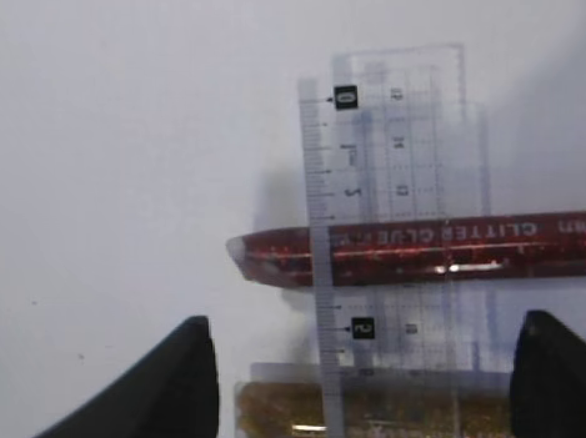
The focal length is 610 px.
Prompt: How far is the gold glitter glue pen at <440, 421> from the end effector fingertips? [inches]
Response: Roughly 1.4in

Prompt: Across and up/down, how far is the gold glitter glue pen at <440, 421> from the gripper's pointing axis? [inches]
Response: Right 0.7in; down 1.2in

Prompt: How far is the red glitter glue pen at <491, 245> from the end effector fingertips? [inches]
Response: Roughly 1.3in

